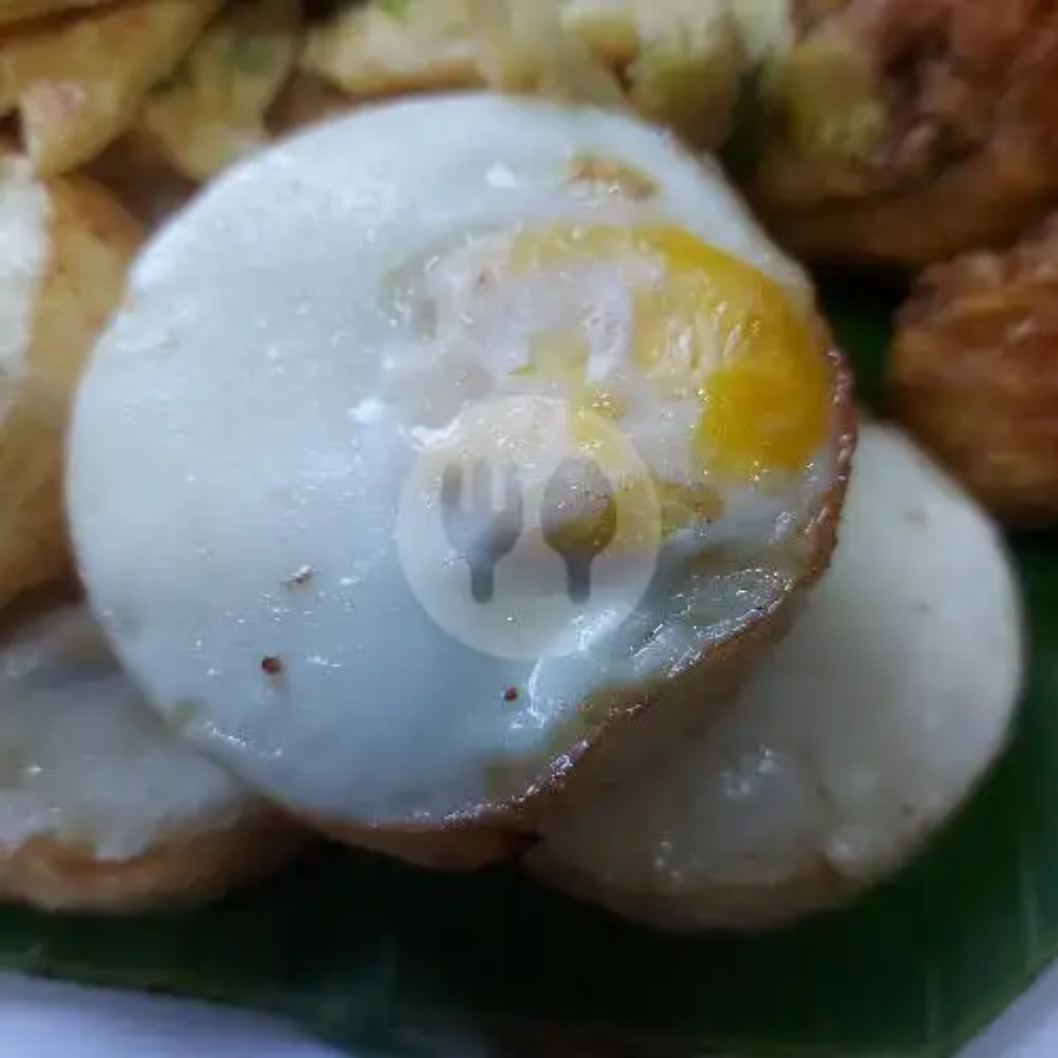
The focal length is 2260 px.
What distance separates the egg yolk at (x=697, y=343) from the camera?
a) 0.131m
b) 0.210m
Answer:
b
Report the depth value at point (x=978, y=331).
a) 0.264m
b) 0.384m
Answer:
a
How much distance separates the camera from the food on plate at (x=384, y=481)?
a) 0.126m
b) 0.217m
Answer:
b
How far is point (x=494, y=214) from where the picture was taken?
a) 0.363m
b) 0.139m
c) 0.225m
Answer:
c
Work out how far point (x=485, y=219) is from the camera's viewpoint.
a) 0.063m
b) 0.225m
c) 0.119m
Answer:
b
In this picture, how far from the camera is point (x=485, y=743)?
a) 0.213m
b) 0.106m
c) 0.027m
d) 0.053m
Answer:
a
